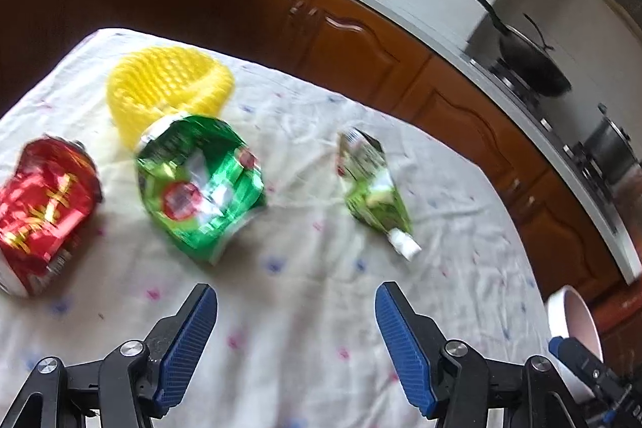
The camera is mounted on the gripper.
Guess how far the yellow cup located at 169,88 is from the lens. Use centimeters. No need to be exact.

22 centimeters

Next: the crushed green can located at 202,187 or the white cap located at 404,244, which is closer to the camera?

the crushed green can

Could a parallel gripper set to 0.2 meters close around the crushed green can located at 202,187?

yes

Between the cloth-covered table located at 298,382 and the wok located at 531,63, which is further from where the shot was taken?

the wok

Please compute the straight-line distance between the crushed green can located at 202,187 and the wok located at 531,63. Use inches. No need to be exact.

41 inches

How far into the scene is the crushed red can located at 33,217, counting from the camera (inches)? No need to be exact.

5 inches

